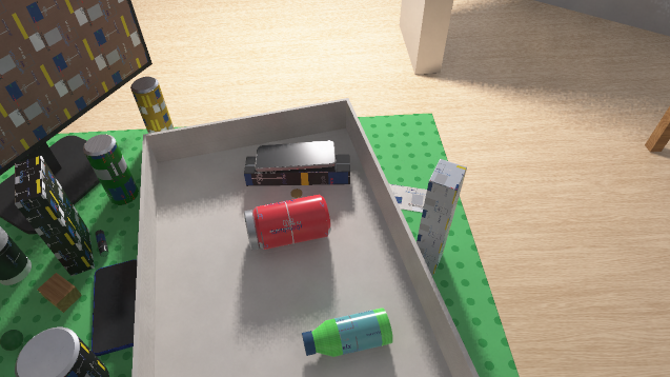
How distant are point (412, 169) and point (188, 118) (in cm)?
144.8

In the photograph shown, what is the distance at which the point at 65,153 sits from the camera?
908mm

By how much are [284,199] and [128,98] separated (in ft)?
5.478

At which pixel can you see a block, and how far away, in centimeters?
(59, 292), 68.0 centimeters

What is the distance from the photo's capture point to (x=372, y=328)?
2.045 ft

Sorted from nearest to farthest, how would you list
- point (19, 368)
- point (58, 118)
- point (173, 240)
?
point (19, 368) < point (173, 240) < point (58, 118)

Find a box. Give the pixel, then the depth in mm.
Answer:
(439,211), 626 mm

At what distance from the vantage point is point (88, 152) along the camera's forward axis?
2.393 feet

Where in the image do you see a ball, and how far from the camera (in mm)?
(12, 340), 630 mm

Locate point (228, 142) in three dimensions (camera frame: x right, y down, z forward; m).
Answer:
(-0.212, -0.091, 0.907)

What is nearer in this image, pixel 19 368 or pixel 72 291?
pixel 19 368

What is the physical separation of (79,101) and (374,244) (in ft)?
2.020

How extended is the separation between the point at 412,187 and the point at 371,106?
1.293 meters

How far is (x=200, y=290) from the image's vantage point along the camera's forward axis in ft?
2.328

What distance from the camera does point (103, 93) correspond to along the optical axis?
0.893 m

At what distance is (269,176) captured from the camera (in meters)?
0.835

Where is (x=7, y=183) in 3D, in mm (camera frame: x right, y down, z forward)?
(-633, -9, 852)

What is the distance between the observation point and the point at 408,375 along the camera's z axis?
2.063 ft

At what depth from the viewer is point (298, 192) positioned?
84.1 cm

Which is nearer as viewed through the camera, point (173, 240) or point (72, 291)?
point (72, 291)
